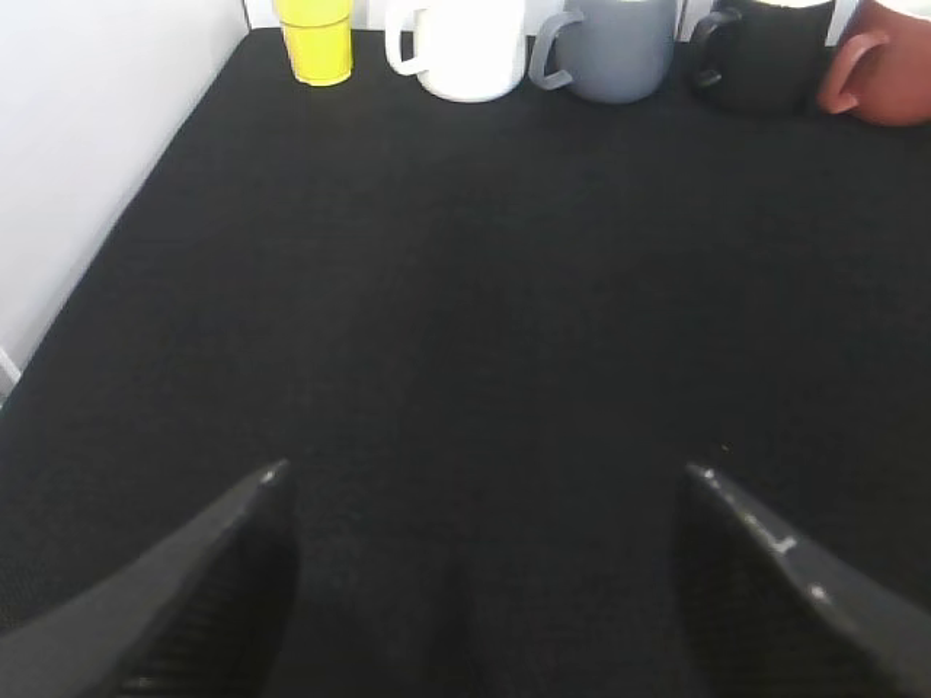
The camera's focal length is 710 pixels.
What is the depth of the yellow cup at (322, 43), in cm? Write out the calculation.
Real size ~ 4.8 cm
Edge pixels: (285, 43), (351, 43)
Apparent size = 351 - 285 = 66 px
Depth = focal length * real size / apparent size = 710 * 4.8 / 66 = 51.6 cm
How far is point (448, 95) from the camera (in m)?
0.529
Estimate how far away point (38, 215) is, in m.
0.401
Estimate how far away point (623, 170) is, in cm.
46.4
